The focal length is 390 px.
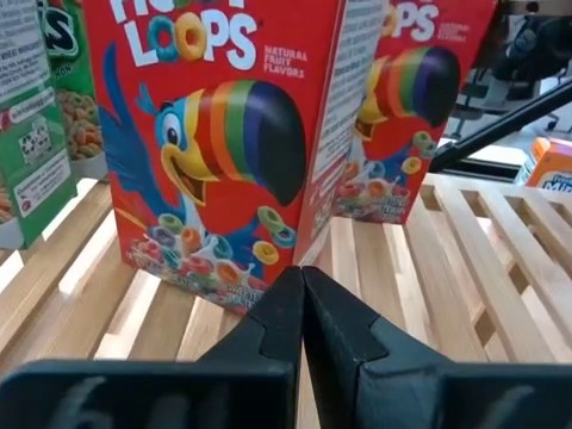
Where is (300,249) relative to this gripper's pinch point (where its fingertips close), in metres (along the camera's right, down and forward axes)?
(-0.001, -0.009, 0.010)

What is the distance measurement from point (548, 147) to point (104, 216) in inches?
18.19

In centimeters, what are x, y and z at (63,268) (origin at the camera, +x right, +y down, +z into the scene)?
(-8.7, 2.1, 14.7)

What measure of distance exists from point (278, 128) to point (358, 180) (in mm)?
102

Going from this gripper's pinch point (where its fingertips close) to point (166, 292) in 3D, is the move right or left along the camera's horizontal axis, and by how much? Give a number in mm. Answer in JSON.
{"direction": "left", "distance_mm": 51}

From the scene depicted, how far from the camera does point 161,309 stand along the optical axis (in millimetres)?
139

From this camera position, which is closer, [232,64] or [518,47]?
[232,64]

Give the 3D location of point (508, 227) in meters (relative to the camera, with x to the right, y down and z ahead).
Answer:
(0.121, 0.007, 0.214)

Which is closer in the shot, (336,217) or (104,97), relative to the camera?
(104,97)

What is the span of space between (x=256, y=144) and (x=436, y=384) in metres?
0.075

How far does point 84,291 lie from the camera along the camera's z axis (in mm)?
141

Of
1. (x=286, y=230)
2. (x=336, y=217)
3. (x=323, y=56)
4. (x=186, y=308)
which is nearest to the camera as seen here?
(x=323, y=56)

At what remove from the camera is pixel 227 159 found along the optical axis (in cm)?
10.7

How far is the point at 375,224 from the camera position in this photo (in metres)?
0.202

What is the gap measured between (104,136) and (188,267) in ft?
0.172

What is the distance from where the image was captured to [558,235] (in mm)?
214

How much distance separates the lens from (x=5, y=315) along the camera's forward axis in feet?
0.416

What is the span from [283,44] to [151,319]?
10.2 cm

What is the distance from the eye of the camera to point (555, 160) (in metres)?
0.433

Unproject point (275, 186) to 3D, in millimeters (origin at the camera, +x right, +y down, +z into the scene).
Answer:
(-3, -8, 105)

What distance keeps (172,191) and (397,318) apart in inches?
3.82

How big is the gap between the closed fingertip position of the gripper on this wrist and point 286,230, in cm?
1.6

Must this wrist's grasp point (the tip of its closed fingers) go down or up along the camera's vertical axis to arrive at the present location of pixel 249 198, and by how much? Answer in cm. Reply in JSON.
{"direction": "up", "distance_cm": 2.4}

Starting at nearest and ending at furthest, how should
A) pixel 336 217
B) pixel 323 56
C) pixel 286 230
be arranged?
1. pixel 323 56
2. pixel 286 230
3. pixel 336 217

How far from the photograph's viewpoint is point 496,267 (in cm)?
18.5

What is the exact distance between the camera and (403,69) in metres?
0.161

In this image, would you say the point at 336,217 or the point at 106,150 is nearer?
the point at 106,150
